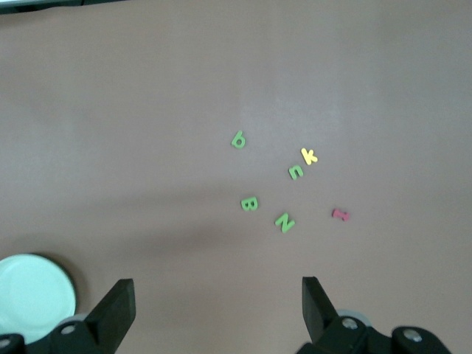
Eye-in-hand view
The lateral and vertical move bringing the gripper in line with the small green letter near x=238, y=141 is 1.7 centimeters right and 8.4 centimeters up.
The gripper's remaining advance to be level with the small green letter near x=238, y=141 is 42.1 centimeters.
